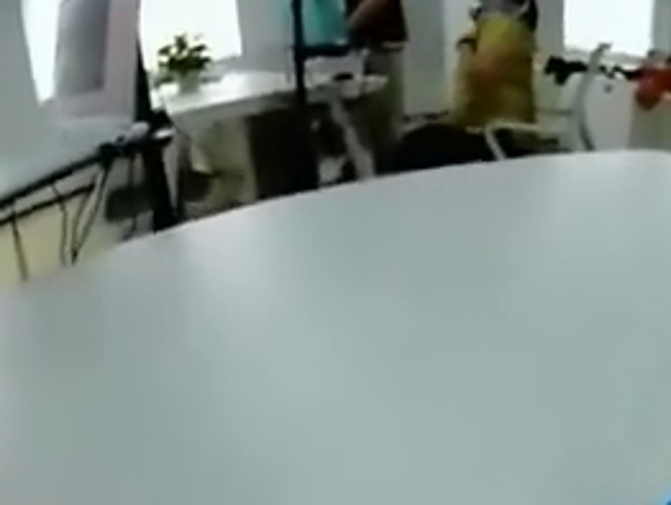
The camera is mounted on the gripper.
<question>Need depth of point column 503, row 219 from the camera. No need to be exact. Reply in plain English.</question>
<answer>Looks like 58 cm.</answer>
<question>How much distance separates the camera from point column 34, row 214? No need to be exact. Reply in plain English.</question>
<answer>Close to 387 cm.</answer>
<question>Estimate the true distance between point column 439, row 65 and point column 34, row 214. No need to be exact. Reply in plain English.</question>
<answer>It comes to 351 cm.</answer>
